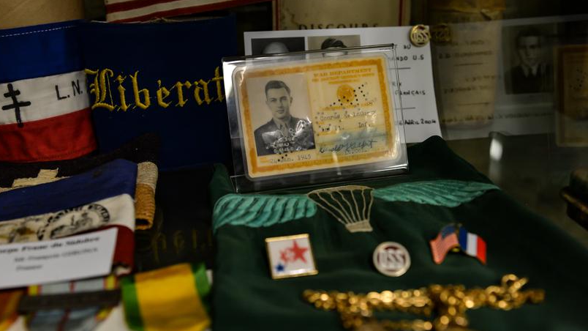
**Where along the depth axis is the portrait photo of man in suit located at (282, 124), counting from the camera? Roughly is fine.**
About 473 millimeters

**So how far away from us is the folded textile located at (21, 95) in this picture? Roughly is fine.**
About 496 millimeters

**Is the cardboard cylinder box located at (14, 3) in excess of 1000 millimeters from the lens? Yes or no?**
No

**Kindly provide the distance between pixel (346, 253) and the cardboard cylinder box located at (14, 3). Roughly is fine.**
About 260 millimeters

**Along the viewing direction, how far away is pixel (475, 124)? Roughly is fine.**
About 557 millimeters

**i need the depth for the plastic card sleeve
Roughly is fine.**
About 477 millimeters

**Let me know the depth of the white exhibit label card located at (358, 36). Roughly is fine.**
About 525 millimeters

